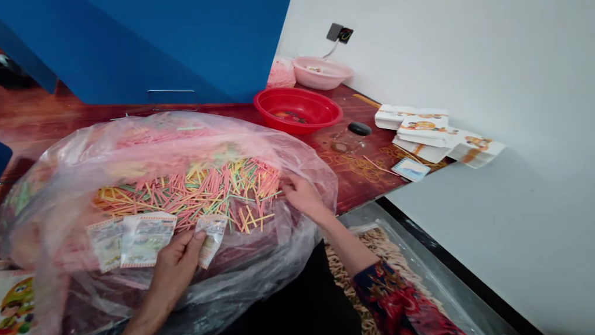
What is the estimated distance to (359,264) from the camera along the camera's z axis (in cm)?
32.2

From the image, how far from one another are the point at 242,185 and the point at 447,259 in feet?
4.661

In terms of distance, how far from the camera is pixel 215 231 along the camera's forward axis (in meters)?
0.304

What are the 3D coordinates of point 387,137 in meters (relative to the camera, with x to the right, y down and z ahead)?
(0.353, -0.168, 0.817)

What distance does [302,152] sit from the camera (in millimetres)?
442

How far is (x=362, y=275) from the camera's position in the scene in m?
0.314

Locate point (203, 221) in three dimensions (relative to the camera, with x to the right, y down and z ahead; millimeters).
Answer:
(-156, 119, 290)

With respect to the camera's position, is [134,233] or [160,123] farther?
[160,123]

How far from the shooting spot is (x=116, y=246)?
0.281 meters

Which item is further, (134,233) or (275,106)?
(275,106)

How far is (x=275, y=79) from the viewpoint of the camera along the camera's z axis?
28.34 inches

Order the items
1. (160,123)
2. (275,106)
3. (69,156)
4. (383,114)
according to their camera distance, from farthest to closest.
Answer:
(383,114) > (275,106) > (160,123) > (69,156)

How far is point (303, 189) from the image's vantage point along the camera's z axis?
38.0 cm

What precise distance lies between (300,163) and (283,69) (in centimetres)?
62.9

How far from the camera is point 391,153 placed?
2.406ft

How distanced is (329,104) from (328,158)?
0.918ft

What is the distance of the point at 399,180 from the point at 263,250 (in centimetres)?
49.3

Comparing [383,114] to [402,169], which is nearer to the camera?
[402,169]

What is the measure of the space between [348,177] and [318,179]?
13.7cm

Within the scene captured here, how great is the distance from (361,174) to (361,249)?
331mm

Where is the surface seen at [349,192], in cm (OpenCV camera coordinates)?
(13.5, 8.6, 54.5)

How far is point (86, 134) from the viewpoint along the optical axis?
1.016 feet

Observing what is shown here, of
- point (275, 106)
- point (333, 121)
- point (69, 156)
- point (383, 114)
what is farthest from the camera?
point (383, 114)
